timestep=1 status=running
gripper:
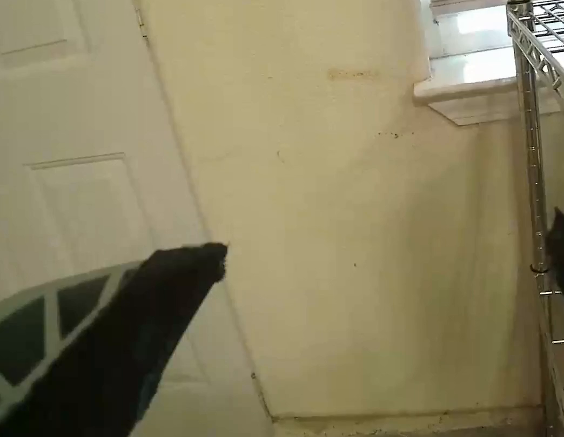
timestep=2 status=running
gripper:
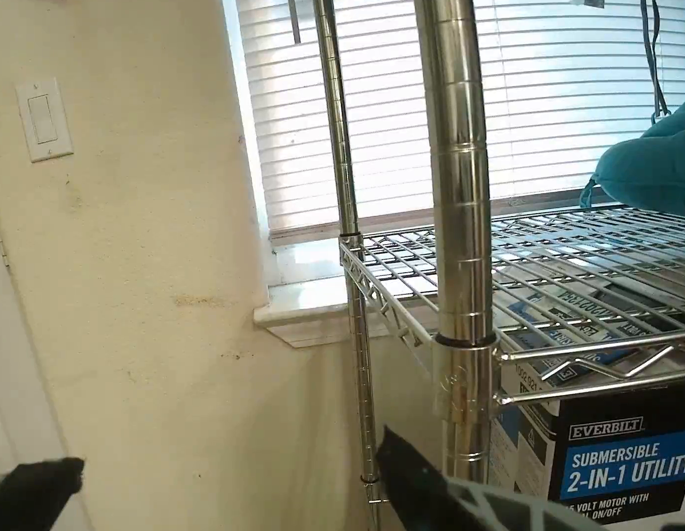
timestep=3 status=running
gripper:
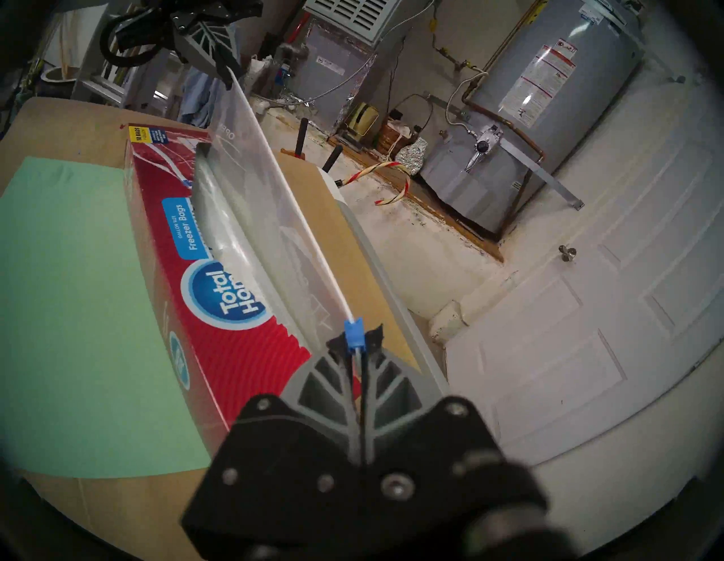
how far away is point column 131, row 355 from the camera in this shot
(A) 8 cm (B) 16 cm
(B) 16 cm

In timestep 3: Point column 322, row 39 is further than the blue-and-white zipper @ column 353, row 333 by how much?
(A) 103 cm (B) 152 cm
(A) 103 cm

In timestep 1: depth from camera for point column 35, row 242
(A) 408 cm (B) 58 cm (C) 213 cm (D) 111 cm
(D) 111 cm

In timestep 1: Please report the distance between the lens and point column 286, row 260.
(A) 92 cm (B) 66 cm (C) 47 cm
(A) 92 cm

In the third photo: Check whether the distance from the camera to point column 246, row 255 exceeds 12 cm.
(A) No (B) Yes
(B) Yes

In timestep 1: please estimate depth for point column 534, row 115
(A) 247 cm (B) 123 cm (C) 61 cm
(C) 61 cm

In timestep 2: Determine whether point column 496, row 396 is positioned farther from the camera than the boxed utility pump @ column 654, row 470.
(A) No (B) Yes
(A) No

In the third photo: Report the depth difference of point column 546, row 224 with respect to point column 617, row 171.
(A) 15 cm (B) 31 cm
(B) 31 cm

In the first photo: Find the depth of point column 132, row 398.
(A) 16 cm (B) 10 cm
(B) 10 cm

